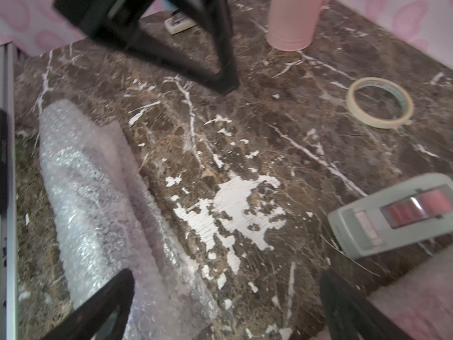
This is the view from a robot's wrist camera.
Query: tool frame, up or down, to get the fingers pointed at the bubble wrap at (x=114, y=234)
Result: down
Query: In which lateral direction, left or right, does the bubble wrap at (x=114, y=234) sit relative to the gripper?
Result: left
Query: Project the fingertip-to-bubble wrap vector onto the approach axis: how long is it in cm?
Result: 7.3
